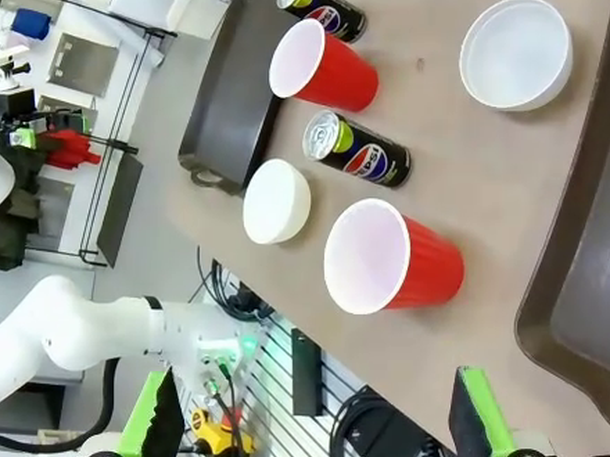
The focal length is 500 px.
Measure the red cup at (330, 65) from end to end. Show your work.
Physical span ≈ 12.6 cm
Endpoints: (274, 54), (376, 74)
Span in the image = √((376 − 274)² + (74 − 54)²) = 104 px
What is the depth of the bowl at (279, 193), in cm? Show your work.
Physical span ≈ 11.2 cm
Endpoints: (276, 159), (276, 243)
Span in the image = 243 − 159 = 84 px
Distance from the camera = focal length × physical span / span in the image = 500 × 11.2 / 84 = 66.7 cm
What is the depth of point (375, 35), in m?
0.61
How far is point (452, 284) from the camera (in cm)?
45.0
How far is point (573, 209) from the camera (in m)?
0.37
